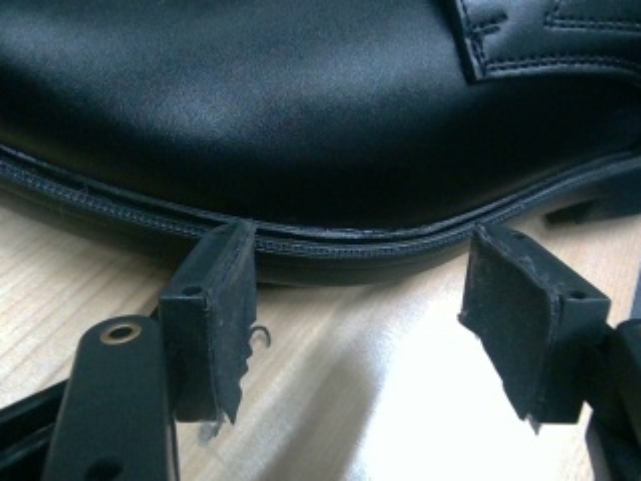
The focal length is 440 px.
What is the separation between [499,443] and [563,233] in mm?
94

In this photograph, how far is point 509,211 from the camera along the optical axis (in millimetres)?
127

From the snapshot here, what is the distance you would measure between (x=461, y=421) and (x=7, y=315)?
0.416 feet

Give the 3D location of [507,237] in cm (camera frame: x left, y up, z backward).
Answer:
(-3.9, 0.1, -9.0)

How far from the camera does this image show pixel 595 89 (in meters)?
0.127

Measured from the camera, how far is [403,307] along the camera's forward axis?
0.141 metres

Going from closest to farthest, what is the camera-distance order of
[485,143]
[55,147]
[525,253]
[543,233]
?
1. [525,253]
2. [55,147]
3. [485,143]
4. [543,233]

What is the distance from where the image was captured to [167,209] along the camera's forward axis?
10.0 centimetres

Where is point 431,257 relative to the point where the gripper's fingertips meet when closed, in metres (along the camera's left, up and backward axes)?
(-0.022, 0.003, -0.011)

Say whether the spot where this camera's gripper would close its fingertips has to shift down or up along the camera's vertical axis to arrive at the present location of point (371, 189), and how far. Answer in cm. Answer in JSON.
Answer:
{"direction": "up", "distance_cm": 2.1}

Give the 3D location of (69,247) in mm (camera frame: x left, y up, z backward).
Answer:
(72, -2, -124)

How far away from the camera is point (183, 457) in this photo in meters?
0.103

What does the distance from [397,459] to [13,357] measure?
0.101m

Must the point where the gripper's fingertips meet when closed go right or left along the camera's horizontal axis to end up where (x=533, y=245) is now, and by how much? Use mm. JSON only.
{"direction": "right", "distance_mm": 32}

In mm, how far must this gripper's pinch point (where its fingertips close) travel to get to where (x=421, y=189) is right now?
29

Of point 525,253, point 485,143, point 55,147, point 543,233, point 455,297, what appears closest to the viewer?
point 525,253

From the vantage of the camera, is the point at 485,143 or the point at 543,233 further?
the point at 543,233

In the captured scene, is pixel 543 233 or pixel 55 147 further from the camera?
pixel 543 233

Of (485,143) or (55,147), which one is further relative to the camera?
(485,143)

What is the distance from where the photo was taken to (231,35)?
0.359ft

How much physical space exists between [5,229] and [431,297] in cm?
13.0

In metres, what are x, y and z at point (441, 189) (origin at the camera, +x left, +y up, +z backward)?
(-0.034, 0.014, -0.123)

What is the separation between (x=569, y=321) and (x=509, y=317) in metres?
0.013

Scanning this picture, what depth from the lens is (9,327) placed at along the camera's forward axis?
0.109 m

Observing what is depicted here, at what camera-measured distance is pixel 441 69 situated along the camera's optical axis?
115 mm

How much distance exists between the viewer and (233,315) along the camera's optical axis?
0.079m

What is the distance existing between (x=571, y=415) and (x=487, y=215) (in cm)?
6.2
